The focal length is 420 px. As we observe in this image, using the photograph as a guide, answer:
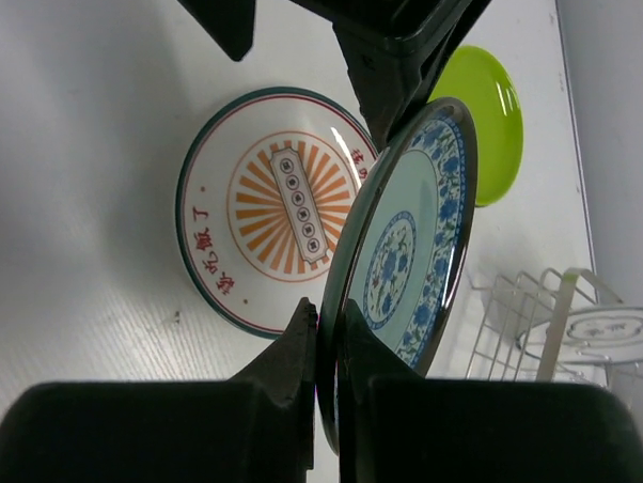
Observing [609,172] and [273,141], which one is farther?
[609,172]

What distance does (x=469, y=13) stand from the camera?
12.8cm

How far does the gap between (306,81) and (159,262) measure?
172 millimetres

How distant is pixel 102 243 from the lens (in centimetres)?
24.6

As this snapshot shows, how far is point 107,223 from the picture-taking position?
248 millimetres

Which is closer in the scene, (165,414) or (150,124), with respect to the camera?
(165,414)

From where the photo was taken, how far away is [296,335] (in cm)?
10.7

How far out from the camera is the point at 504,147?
432 mm

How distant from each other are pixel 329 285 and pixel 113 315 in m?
0.188

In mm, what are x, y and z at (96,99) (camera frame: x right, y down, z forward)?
(-129, -81, 241)

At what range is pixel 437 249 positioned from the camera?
0.687 ft

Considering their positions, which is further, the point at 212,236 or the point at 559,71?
the point at 559,71

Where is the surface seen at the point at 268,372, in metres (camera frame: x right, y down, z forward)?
(-0.010, 0.026, 0.083)

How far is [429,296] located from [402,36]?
0.483 feet

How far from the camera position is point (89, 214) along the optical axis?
0.242 m

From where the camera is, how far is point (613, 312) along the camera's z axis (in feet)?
1.320

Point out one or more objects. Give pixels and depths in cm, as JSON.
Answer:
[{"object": "blue-patterned plate", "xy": [410, 238], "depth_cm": 19.0}]

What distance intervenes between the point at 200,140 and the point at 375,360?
21.1cm
